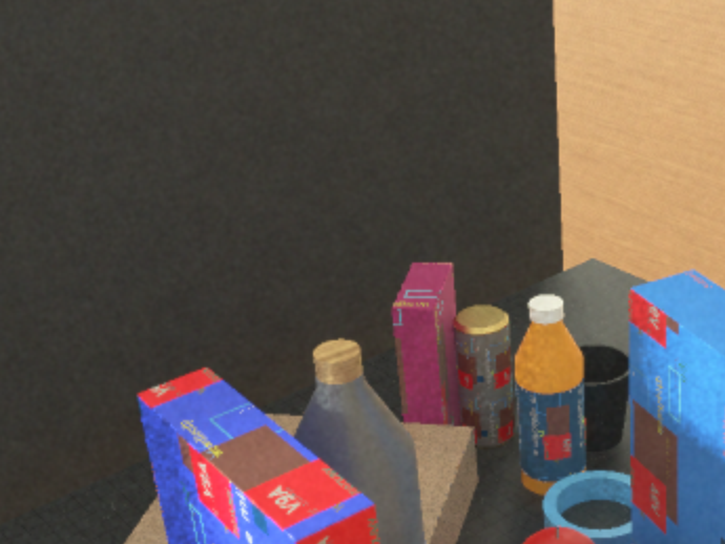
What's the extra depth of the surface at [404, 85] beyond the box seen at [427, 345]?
10.3in
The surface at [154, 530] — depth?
44.7in
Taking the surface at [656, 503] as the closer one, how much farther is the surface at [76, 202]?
11.9in
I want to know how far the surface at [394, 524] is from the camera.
34.8in
